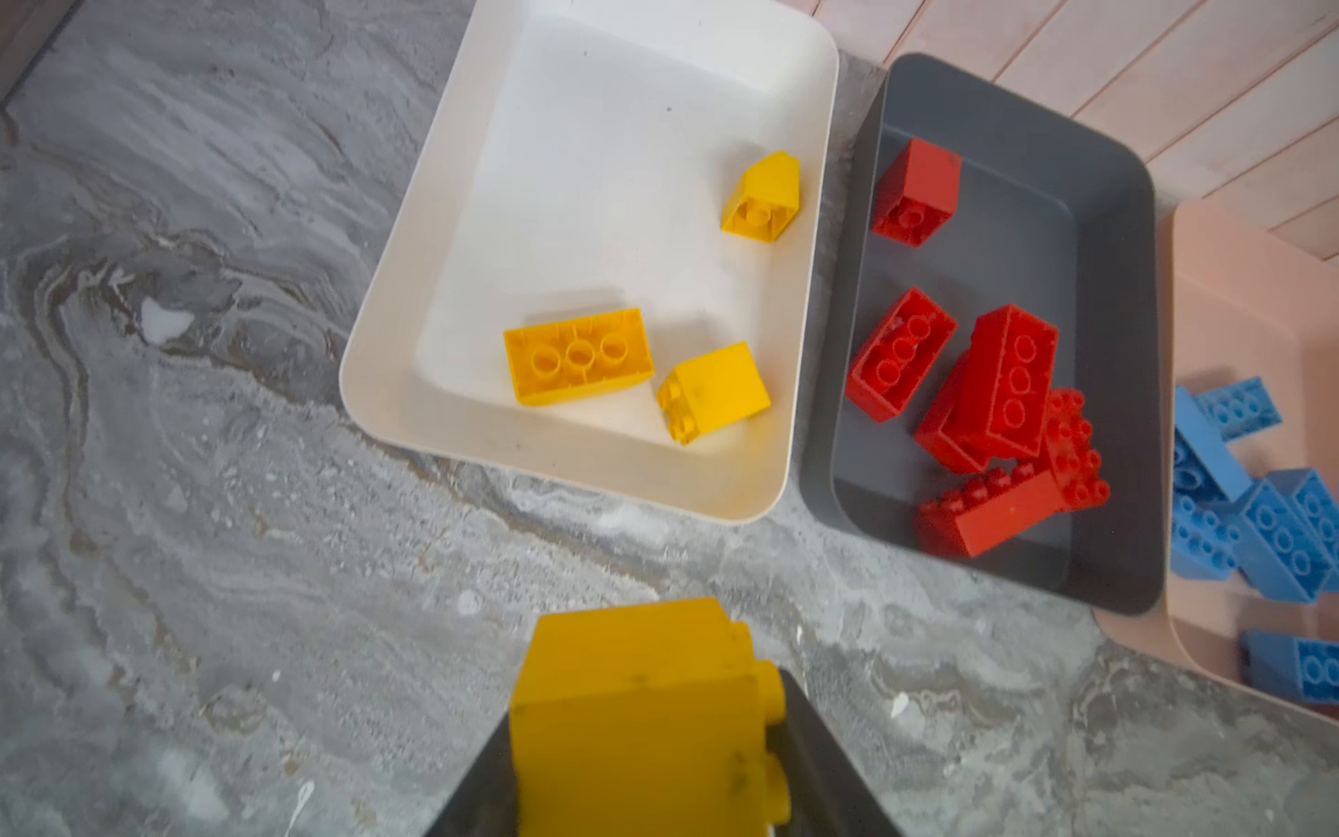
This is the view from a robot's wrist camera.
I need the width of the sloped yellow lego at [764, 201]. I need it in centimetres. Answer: I'd estimate 3.5 centimetres.
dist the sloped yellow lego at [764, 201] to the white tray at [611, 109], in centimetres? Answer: Roughly 10.8 centimetres.
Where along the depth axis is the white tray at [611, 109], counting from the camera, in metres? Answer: Around 0.273 metres.
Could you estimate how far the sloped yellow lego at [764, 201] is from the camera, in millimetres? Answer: 245 millimetres.
